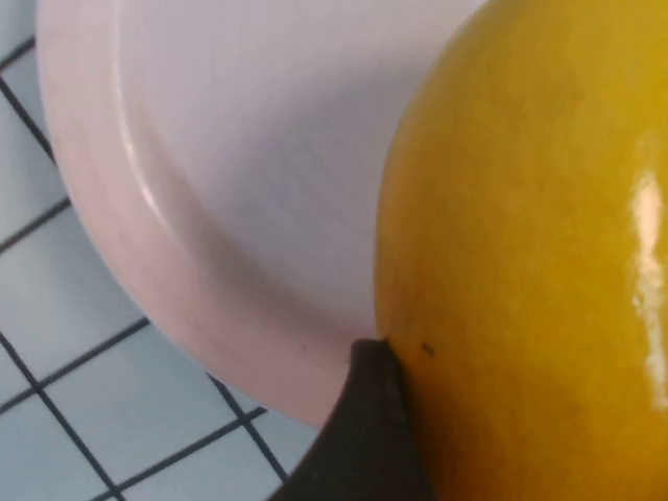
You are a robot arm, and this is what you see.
The segment joining the pink plate at pixel (210,199) and the surface at (621,461) has a length of 11.9 centimetres.
Comparing how far the surface at (192,65) and the surface at (566,282) are from the camera, the farther is the surface at (192,65).
From the viewpoint of this photo, the pink plate at pixel (210,199) is 16.6 centimetres away.
The camera sees the surface at (192,30) at a depth of 15.7 centimetres.
The camera sees the surface at (621,461) at a depth of 7.5 centimetres.
